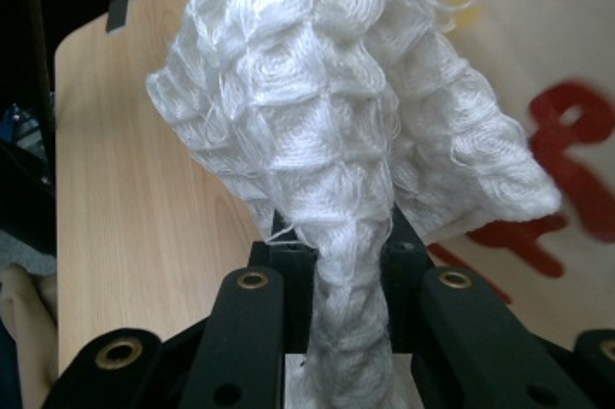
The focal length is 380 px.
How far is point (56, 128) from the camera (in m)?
0.323
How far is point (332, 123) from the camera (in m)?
0.073
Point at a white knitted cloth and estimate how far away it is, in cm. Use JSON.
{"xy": [322, 99], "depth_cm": 7.3}
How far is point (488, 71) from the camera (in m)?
0.220
